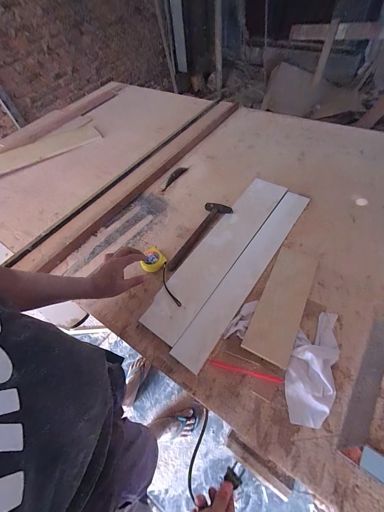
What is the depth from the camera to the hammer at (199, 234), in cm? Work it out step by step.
Opposite edges: (167, 271), (231, 207)
Physical span across the line of sight ≈ 27.8 cm
Span in pixels = sqrt((231 - 167)^2 + (271 - 207)^2) = 91 px
Focal length ≈ 230 px
Depth = focal length * physical span / span in pixels = 230 * 27.8 / 91 = 70.3 cm
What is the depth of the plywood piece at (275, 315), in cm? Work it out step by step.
Opposite edges: (301, 252), (264, 360)
Physical span across the line of sight ≈ 28.6 cm
Span in pixels = sqrt((301 - 264)^2 + (360 - 252)^2) = 114 px
Depth = focal length * physical span / span in pixels = 230 * 28.6 / 114 = 57.7 cm
